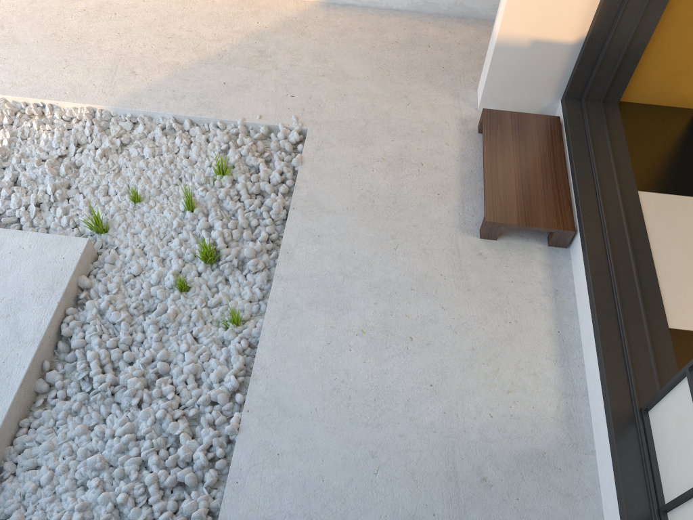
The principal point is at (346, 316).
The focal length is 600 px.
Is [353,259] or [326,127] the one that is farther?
[326,127]

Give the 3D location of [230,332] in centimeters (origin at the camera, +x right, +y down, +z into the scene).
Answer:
(-41, 6, 212)

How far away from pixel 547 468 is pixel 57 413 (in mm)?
1582

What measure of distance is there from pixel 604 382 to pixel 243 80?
2.15m

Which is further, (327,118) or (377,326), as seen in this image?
(327,118)

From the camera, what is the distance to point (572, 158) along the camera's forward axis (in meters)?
2.49

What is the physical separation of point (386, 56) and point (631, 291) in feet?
5.83

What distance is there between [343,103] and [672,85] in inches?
57.9

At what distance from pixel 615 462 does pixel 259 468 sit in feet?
3.50

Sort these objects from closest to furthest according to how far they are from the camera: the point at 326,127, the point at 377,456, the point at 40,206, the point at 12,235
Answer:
the point at 377,456, the point at 12,235, the point at 40,206, the point at 326,127

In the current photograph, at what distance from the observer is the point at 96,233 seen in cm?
237

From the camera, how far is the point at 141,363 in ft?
6.67

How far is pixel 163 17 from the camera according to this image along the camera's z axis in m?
3.19

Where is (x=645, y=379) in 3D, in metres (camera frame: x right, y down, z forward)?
(0.95, 0.20, 1.90)

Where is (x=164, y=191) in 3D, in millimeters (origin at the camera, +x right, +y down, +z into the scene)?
(-764, -525, 2504)

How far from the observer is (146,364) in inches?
80.9

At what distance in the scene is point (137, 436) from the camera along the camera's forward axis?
1897mm

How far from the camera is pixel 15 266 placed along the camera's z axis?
85.0 inches

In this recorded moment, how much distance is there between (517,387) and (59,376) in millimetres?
1550

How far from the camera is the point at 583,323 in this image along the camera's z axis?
84.9 inches

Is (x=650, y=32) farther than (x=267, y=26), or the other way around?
(x=267, y=26)

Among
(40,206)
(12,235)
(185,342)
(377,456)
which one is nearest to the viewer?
(377,456)

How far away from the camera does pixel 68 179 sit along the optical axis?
2530 millimetres
